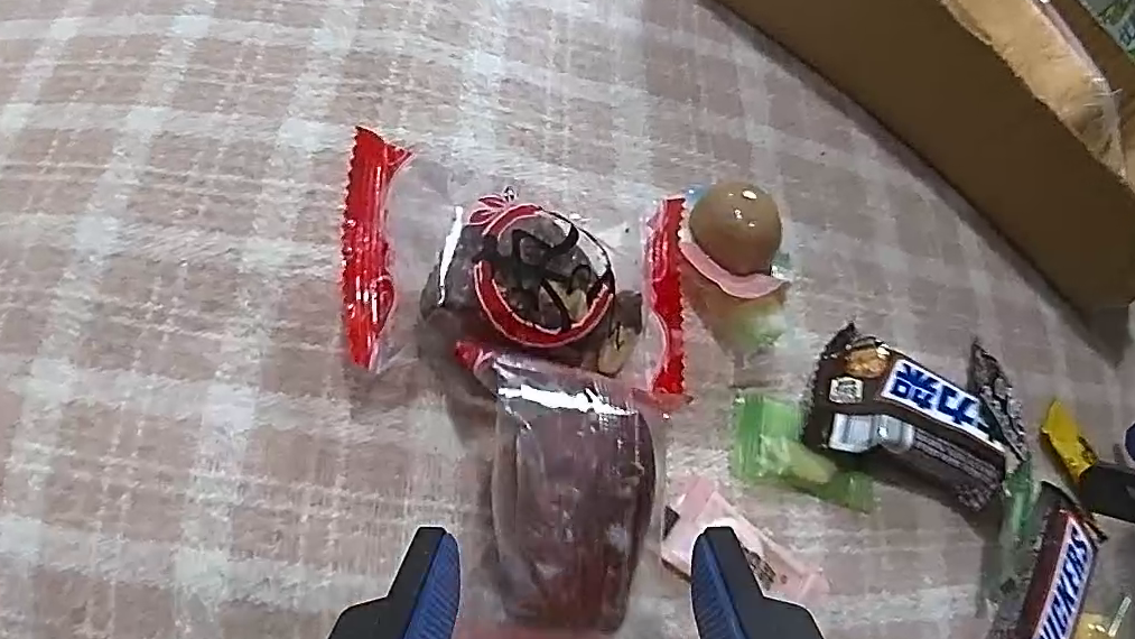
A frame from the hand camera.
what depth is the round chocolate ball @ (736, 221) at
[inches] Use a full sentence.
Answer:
The round chocolate ball @ (736, 221) lies at roughly 7.2 in from the camera.
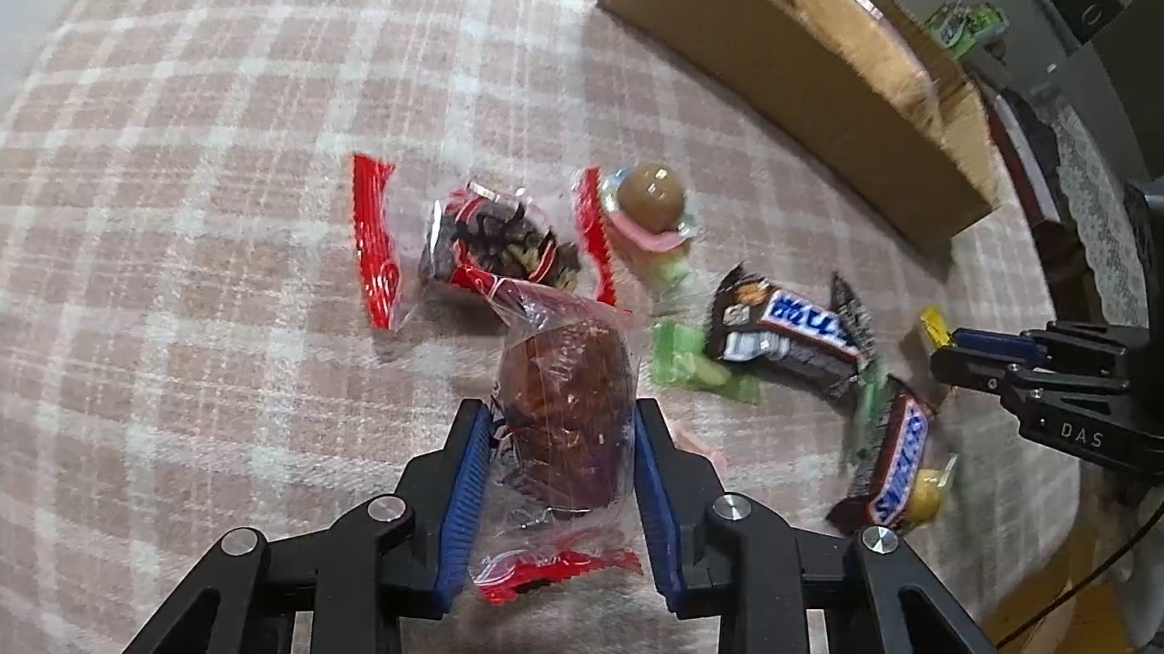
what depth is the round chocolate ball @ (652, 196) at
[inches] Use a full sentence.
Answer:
The round chocolate ball @ (652, 196) lies at roughly 7.2 in from the camera.
